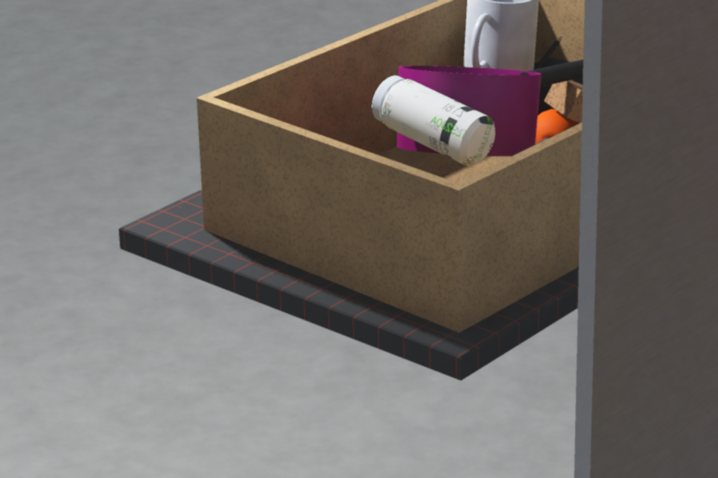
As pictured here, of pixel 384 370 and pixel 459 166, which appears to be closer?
pixel 459 166

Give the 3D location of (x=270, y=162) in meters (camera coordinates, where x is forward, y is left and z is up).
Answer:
(2.610, 0.101, 0.087)

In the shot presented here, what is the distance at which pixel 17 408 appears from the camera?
3969mm

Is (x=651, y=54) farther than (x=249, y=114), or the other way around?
(x=249, y=114)

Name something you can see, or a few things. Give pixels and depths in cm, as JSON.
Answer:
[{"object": "mug", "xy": [501, 34], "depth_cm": 286.6}]

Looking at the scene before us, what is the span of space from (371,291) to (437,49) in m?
0.494

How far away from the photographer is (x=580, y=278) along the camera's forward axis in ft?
7.459

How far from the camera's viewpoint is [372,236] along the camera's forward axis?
2.533 m

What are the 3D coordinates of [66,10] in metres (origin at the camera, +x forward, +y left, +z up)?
(5.774, 0.737, 0.575)

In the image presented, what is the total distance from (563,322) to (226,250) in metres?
1.625

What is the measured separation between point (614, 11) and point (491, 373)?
1945 millimetres

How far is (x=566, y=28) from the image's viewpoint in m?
3.021

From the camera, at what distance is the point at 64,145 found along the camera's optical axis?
5.004 meters

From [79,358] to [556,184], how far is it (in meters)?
1.763

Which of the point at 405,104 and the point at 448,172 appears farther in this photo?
the point at 448,172

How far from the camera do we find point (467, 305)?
2.486 m

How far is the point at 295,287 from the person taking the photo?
2593 mm

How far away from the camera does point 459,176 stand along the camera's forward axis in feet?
9.356
